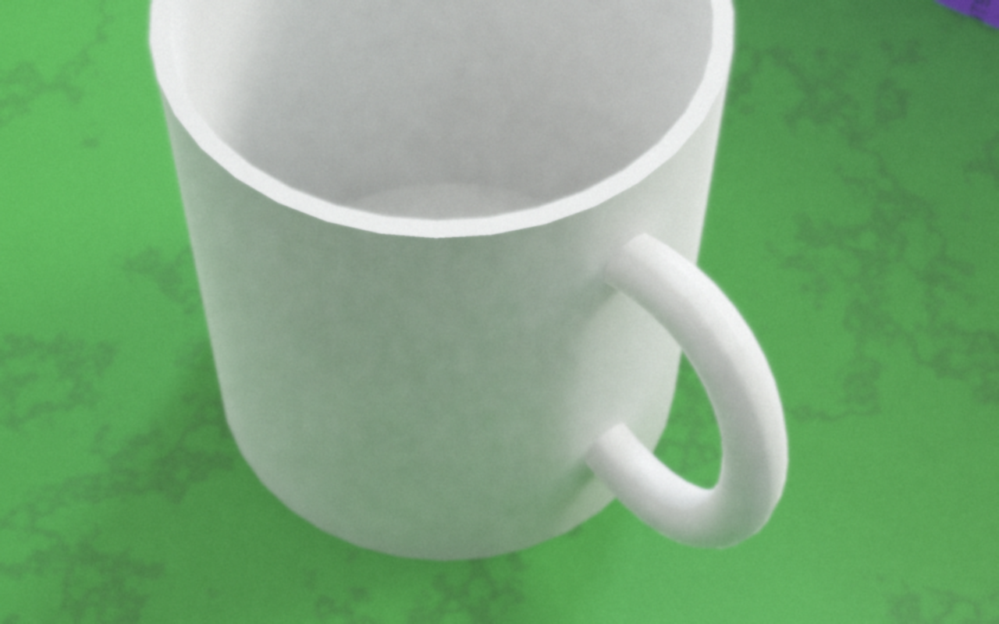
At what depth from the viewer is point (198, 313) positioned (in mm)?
368

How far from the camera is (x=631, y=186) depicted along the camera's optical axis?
262mm

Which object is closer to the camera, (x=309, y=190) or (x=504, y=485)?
(x=504, y=485)

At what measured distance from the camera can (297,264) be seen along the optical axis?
0.886ft

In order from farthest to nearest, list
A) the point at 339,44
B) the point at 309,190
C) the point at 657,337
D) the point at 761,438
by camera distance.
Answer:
the point at 309,190 → the point at 339,44 → the point at 657,337 → the point at 761,438

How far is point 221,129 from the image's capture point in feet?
1.065

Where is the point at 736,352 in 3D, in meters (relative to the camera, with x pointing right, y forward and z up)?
(0.035, 0.265, -0.006)

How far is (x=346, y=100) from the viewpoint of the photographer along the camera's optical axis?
13.98 inches

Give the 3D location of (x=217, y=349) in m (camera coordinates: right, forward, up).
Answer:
(-0.051, 0.325, -0.007)

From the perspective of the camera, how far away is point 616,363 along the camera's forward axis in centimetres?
30.1

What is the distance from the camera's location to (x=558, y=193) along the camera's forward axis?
1.236ft

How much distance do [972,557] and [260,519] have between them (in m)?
0.135

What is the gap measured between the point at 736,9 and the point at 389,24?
11.1 centimetres

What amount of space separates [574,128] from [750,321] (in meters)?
0.055

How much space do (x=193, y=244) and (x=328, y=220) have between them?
5.5cm

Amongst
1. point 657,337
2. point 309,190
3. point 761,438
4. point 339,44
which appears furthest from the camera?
point 309,190

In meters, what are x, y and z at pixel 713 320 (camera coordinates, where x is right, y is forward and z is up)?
(0.032, 0.265, -0.001)

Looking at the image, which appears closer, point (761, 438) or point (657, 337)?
point (761, 438)

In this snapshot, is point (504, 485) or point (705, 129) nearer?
point (705, 129)

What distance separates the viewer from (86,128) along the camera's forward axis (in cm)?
39.7

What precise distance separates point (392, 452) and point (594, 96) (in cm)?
8.6

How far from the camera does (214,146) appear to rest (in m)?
0.265

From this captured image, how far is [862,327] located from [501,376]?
110mm
